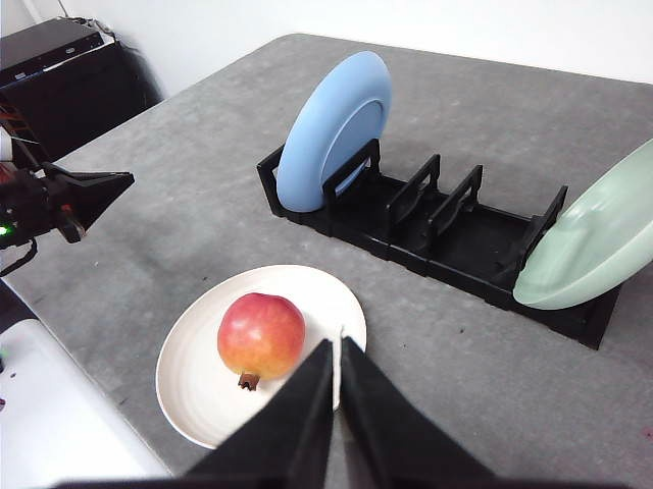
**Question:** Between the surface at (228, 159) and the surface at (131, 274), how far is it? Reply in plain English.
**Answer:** Straight-line distance, the surface at (131, 274) to the surface at (228, 159): 25.0 cm.

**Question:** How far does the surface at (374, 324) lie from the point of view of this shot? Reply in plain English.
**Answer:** The camera's distance to the surface at (374, 324) comes out to 46.4 cm.

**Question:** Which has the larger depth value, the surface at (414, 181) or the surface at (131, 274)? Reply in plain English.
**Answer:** Between the surface at (414, 181) and the surface at (131, 274), the one lying at greater depth is the surface at (131, 274).

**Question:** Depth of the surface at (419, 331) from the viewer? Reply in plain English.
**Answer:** The surface at (419, 331) has a depth from the camera of 44.9 cm.

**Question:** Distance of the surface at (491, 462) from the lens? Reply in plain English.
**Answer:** Relative to the camera, the surface at (491, 462) sits at a depth of 35.4 cm.

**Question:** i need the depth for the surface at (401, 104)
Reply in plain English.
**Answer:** From the lens, the surface at (401, 104) is about 76.9 cm away.

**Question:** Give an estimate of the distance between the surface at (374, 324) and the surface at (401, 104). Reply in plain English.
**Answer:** A straight line from the surface at (374, 324) to the surface at (401, 104) would be 44.3 cm long.

